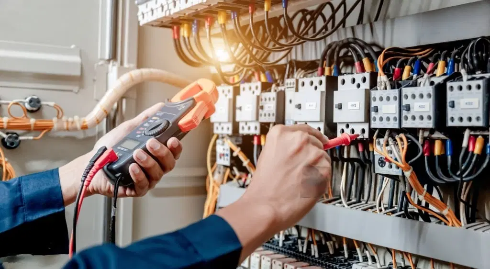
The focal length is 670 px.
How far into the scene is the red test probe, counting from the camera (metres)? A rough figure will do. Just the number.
1.09
